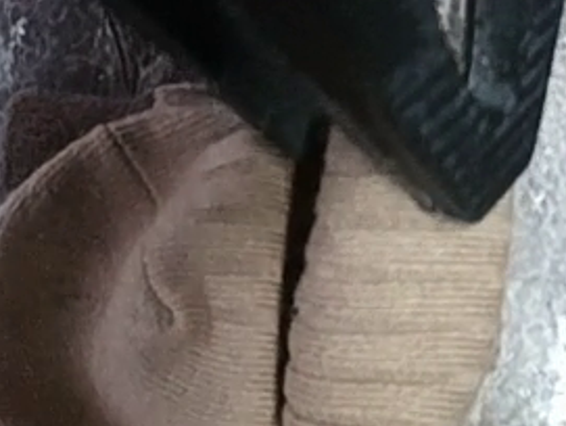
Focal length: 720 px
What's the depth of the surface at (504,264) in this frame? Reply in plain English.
The depth of the surface at (504,264) is 3.7 inches.
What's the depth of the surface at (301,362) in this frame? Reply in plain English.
The depth of the surface at (301,362) is 3.8 inches.
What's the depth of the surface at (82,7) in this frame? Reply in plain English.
The depth of the surface at (82,7) is 4.9 inches.
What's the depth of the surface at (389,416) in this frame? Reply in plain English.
The depth of the surface at (389,416) is 3.5 inches.
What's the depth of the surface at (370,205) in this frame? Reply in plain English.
The depth of the surface at (370,205) is 3.6 inches.
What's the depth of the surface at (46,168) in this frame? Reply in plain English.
The depth of the surface at (46,168) is 4.6 inches.
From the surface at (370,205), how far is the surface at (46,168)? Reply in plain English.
In the real scene, the surface at (370,205) and the surface at (46,168) are separated by 2.2 inches, point to point.
